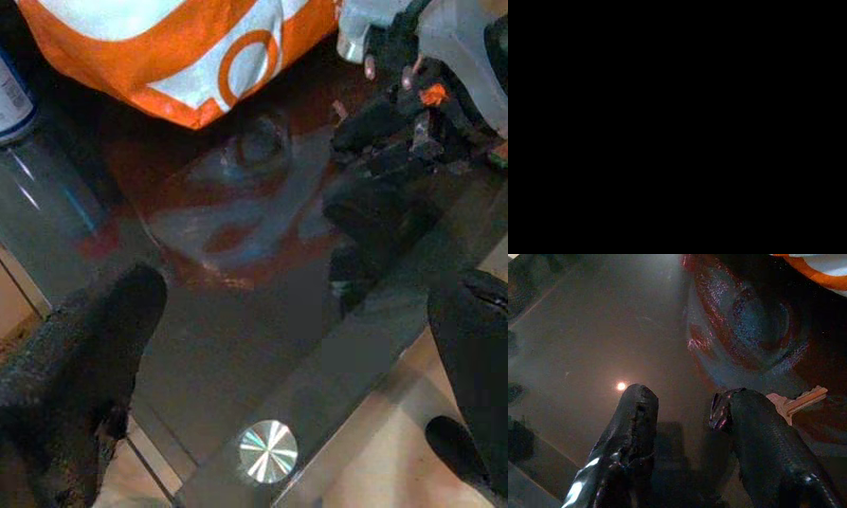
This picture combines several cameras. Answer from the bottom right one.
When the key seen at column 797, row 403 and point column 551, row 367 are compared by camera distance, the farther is point column 551, row 367.
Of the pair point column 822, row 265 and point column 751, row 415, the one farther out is point column 822, row 265.
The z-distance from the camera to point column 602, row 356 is 14.4 cm.
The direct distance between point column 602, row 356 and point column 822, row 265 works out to 15.0 cm.
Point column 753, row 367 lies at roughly 13.9 cm from the camera.
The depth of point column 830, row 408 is 12.0 cm.
